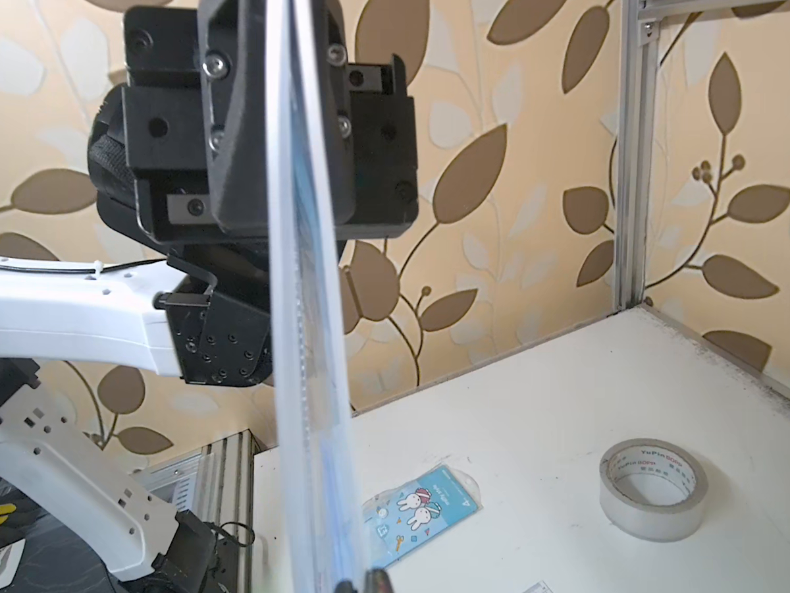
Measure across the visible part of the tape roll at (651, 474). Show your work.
True span ≈ 10.2 cm
Opposite edges: (653, 439), (653, 540)
Span in pixels = 540 − 439 = 101 px
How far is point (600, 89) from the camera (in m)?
0.65
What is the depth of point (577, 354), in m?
0.72
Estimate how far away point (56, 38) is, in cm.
51.4
